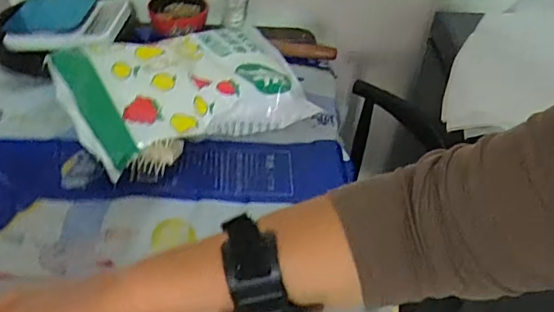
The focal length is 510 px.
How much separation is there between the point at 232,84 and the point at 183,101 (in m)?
0.09

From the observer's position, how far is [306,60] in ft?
3.37

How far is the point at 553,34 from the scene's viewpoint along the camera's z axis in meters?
1.04

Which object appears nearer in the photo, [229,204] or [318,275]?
[318,275]

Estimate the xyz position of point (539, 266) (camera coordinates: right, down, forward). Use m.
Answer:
(0.148, 0.062, 0.287)

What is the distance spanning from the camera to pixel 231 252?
0.33m

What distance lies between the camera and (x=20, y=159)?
0.78m

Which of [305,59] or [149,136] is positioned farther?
[305,59]

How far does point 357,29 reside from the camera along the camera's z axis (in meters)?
1.24

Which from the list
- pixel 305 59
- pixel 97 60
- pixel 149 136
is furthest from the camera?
pixel 305 59

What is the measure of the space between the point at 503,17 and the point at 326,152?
49.2 cm

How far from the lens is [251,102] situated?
0.81m

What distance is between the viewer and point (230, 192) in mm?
762

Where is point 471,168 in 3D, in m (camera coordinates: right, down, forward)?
(0.117, 0.008, 0.305)

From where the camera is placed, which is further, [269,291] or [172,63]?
[172,63]

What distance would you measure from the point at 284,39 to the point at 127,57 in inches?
14.34

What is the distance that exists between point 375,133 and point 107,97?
0.59 meters

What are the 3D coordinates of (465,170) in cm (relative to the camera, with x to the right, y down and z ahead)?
(11.5, 0.9, 30.8)

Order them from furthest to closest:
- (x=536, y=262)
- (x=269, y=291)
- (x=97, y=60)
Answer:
(x=97, y=60), (x=269, y=291), (x=536, y=262)

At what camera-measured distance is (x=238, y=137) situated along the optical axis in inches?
32.86

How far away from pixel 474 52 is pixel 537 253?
2.644ft

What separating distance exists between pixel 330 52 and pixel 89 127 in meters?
0.51

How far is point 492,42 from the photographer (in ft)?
3.33
